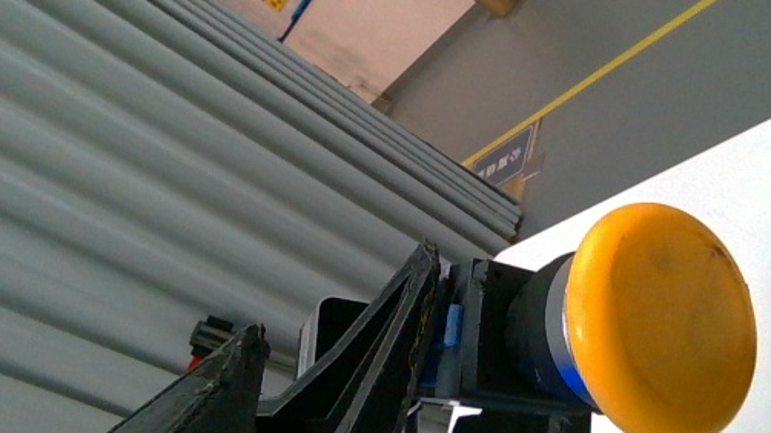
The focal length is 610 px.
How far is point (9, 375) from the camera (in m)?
1.345
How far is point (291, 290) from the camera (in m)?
1.711
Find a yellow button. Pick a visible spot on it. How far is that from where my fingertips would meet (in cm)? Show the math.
Where the fingertips would meet: pixel (505, 347), depth ~ 10.0 cm
Yellow button: pixel (664, 326), depth ~ 9.0 cm
Forward = object depth - fingertip depth = 9.0 - 10.0 = -1.0 cm
Right of the fingertips ~ 2.3 cm
Down from the fingertips ~ -0.5 cm
Straight-line distance = sqrt(forward**2 + right**2 + down**2) = sqrt((-1.0)**2 + 2.3**2 + (-0.5)**2) = 2.6 cm
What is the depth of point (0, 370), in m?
1.338
